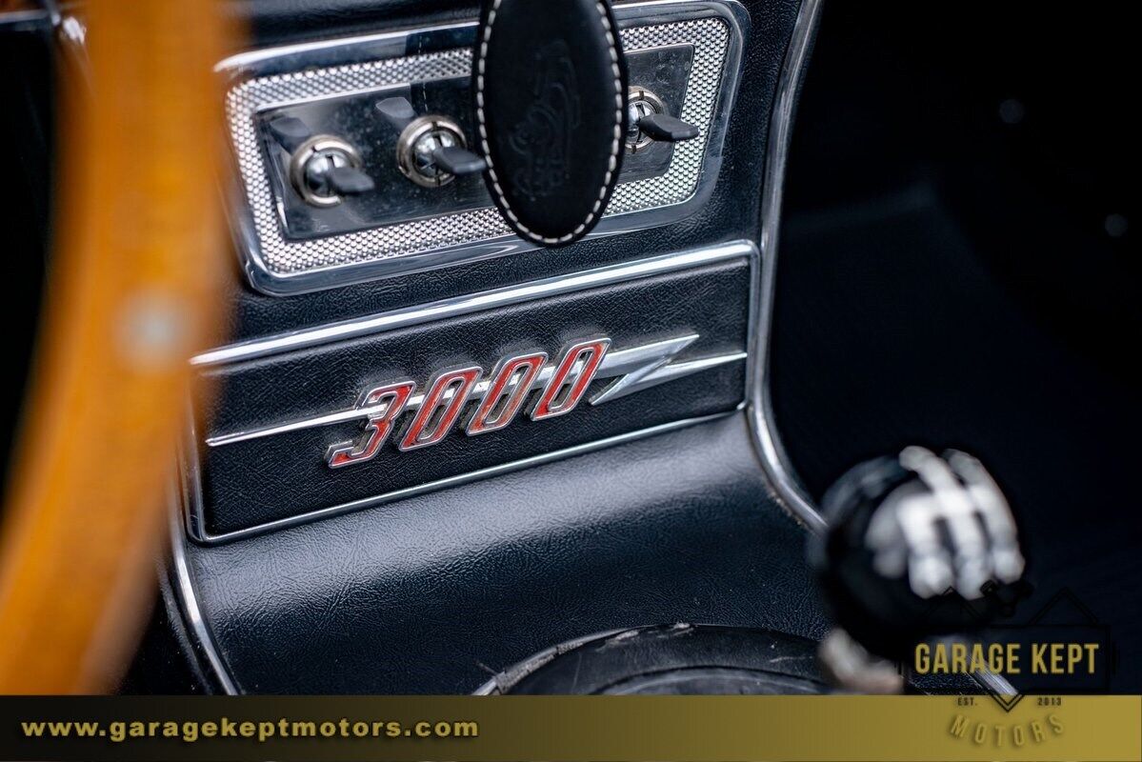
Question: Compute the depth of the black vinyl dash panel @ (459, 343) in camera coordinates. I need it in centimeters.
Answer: 59.1

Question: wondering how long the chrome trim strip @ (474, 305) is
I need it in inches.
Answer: 7.1

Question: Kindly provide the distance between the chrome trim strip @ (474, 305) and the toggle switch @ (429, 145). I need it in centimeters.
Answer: 6.5

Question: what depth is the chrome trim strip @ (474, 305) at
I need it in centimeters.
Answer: 58.7

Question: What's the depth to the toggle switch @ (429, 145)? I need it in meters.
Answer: 0.542

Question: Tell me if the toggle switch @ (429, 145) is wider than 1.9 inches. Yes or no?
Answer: no

